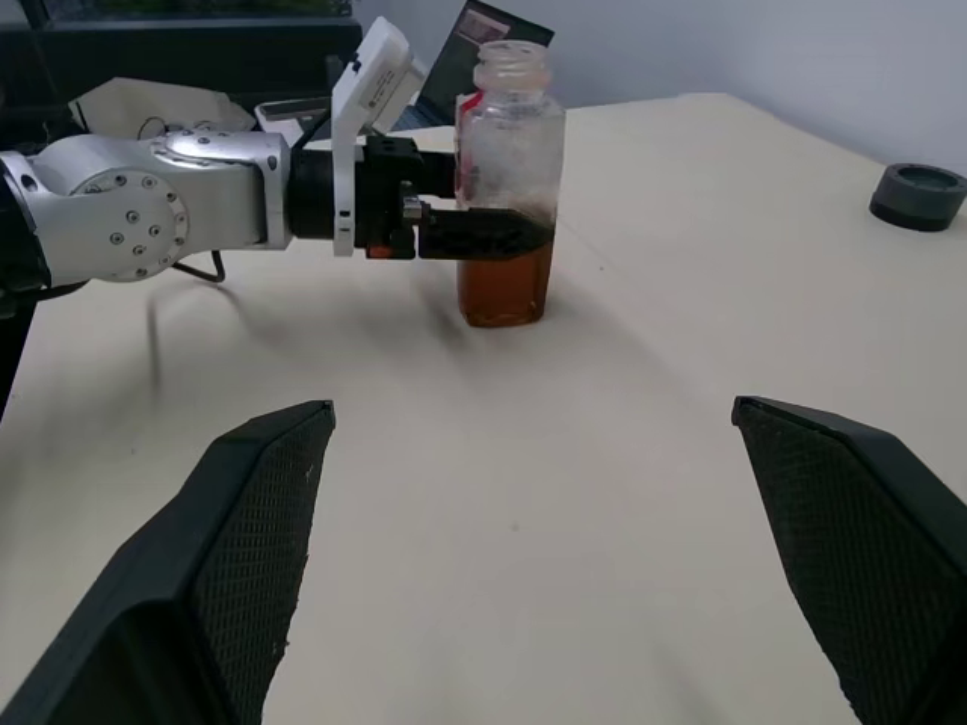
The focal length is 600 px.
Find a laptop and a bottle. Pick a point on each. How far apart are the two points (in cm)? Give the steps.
Laptop: pixel (481, 23), depth: about 108.2 cm
Bottle: pixel (508, 124), depth: about 32.2 cm
Difference across the image: about 49.1 cm
Depth difference = 108.2 - 32.2 = 76.0 cm
Straight-line distance = sqrt(difference across the image^2 + depth difference^2) = sqrt(49.1^2 + 76.0^2) = 90.5 cm
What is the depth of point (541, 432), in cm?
31.6
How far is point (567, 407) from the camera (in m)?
0.331
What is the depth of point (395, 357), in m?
0.361
